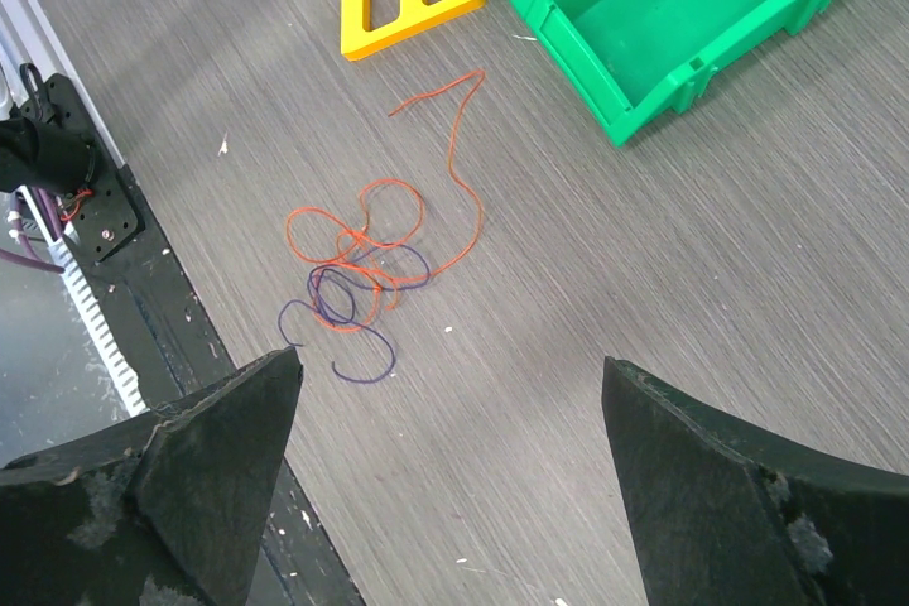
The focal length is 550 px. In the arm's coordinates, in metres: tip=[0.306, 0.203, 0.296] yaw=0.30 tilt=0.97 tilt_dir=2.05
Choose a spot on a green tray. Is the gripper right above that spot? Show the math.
Green tray: at (639, 51)
Going straight down, the gripper lands at: (549, 349)
Offset right in the image ≈ 0.070 m
Offset up in the image ≈ 0.224 m
Image right, in the arm's axes = (cos(yaw), sin(yaw)) = (cos(0.30), sin(0.30)) = (0.955, 0.296)
Image up, in the arm's axes = (-sin(yaw), cos(yaw)) = (-0.296, 0.955)
Move = offset right × image right + offset up × image up = 0.070 × (0.955, 0.296) + 0.224 × (-0.296, 0.955) = (0.001, 0.235) m
New position = tip + move = (0.306, 0.203) + (0.001, 0.235) = (0.307, 0.438) m
Distance to move = √(0.001² + 0.235²) = 0.235 m
Lined up (within 0.02 m)? 0.235 ≥ 0.02, so no
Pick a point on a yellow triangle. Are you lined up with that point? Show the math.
Yellow triangle: at (371, 38)
Going straight down, the gripper lands at: (549, 349)
Offset right in the image ≈ -0.142 m
Offset up in the image ≈ 0.258 m
Image right, in the arm's axes = (cos(yaw), sin(yaw)) = (cos(0.30), sin(0.30)) = (0.955, 0.296)
Image up, in the arm's axes = (-sin(yaw), cos(yaw)) = (-0.296, 0.955)
Move = offset right × image right + offset up × image up = -0.142 × (0.955, 0.296) + 0.258 × (-0.296, 0.955) = (-0.212, 0.204) m
New position = tip + move = (0.306, 0.203) + (-0.212, 0.204) = (0.094, 0.407) m
Distance to move = √((-0.212)² + 0.204²) = 0.294 m
Lined up (within 0.02 m)? 0.294 ≥ 0.02, so no
